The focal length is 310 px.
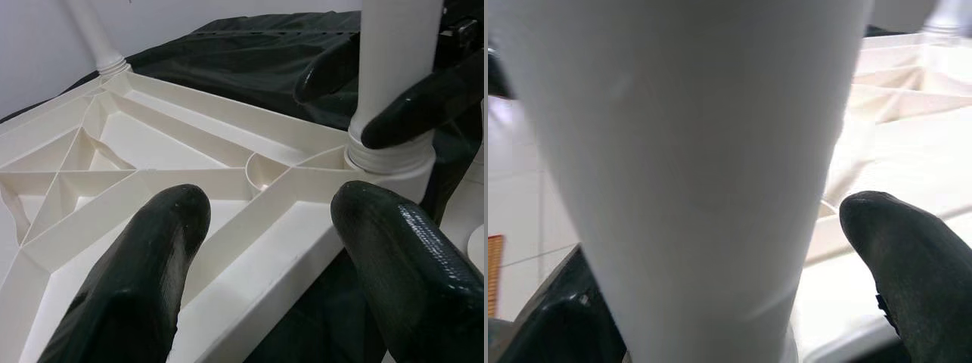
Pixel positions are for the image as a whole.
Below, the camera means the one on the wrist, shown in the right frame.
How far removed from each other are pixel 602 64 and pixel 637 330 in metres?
0.054

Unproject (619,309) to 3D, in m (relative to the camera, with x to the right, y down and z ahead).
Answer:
(-0.024, 0.029, 0.066)

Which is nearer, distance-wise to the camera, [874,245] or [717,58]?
[717,58]

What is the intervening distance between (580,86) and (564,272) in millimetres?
38

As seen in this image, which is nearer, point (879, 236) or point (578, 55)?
point (578, 55)

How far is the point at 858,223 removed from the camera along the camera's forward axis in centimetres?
9.0

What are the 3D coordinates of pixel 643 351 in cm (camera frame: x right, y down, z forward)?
(-1.9, 3.8, 6.6)

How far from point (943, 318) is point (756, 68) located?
0.060 meters

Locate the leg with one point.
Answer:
(701,165)

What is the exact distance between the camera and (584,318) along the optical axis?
61mm

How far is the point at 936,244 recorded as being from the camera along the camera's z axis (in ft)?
0.212

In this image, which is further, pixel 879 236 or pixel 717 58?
pixel 879 236

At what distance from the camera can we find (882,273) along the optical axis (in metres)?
0.077

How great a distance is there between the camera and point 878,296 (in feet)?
0.279

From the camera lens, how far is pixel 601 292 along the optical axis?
0.212ft

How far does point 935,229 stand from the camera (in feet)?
0.224

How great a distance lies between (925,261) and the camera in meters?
0.065
